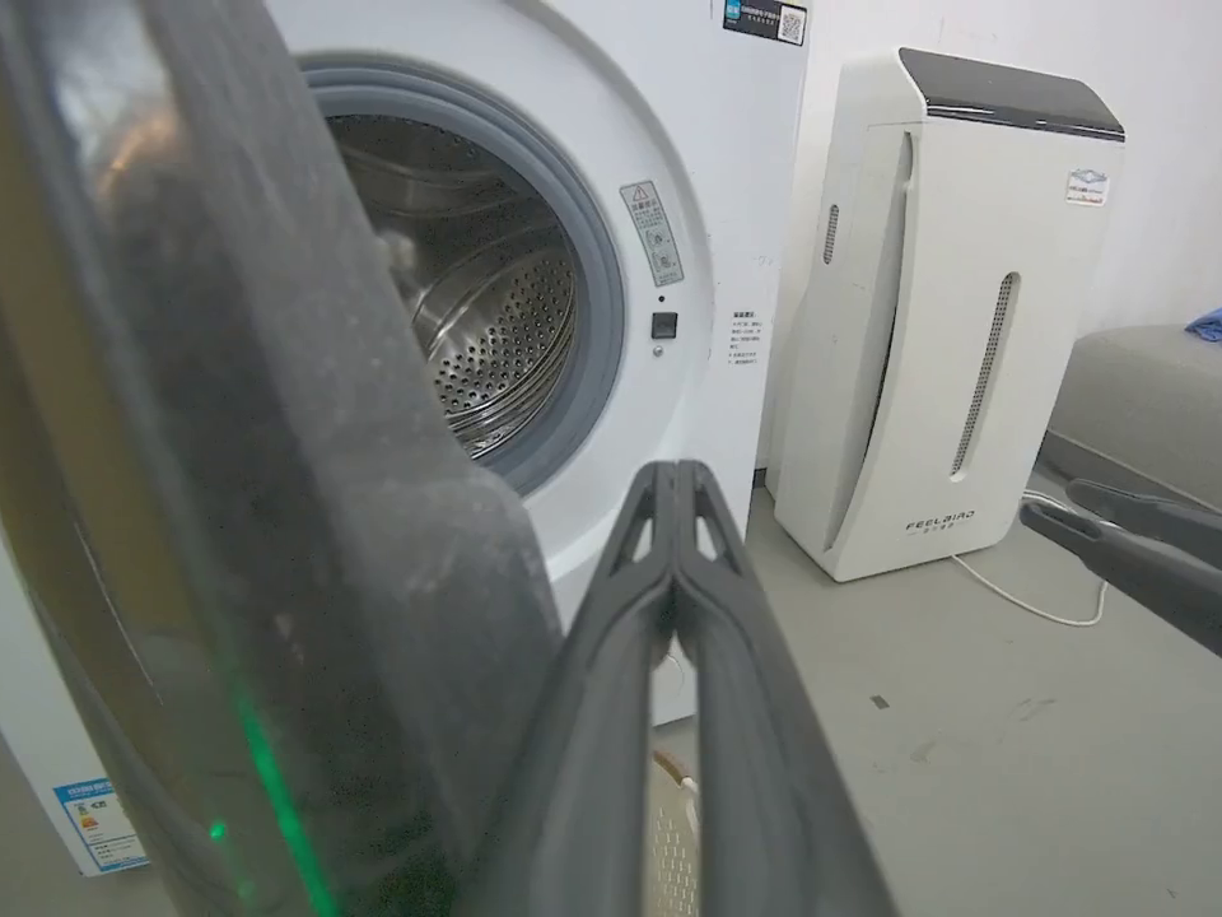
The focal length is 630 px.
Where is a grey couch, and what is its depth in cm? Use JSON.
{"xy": [1213, 406], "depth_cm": 103.0}
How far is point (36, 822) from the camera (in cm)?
54.5
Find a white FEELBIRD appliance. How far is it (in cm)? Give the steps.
Pixel: (961, 317)
Edges: (885, 571), (994, 64)
Apparent span = sqrt((994 - 885)^2 + (571 - 64)^2) = 519 px
Real span: about 74.0 cm
Depth = focal length * real span / apparent span = 630 * 74.0 / 519 = 89.8 cm
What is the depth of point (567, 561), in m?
0.560
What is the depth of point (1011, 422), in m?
0.957
